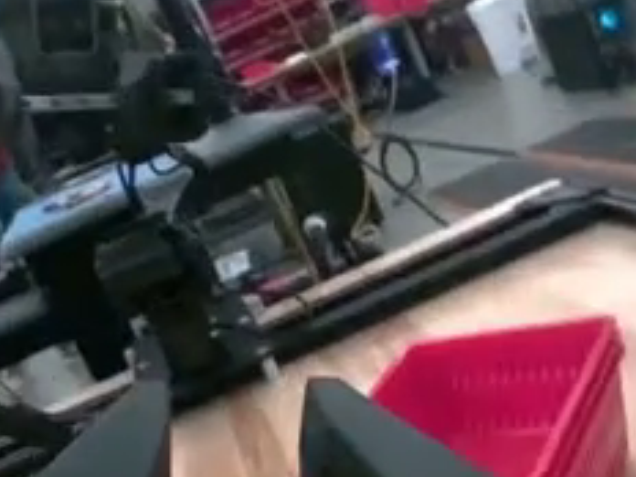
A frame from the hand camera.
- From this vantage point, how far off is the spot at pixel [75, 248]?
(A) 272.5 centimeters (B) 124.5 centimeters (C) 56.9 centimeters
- B
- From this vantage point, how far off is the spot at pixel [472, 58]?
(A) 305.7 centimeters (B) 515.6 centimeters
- B
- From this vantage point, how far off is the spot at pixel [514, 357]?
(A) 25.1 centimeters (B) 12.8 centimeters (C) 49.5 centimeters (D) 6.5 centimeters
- C
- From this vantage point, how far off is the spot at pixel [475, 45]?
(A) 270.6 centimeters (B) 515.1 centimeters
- B
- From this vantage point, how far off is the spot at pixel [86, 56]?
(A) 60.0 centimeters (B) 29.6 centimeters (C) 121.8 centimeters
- A
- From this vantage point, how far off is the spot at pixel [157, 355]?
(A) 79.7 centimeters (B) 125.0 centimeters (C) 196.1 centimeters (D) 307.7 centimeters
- A
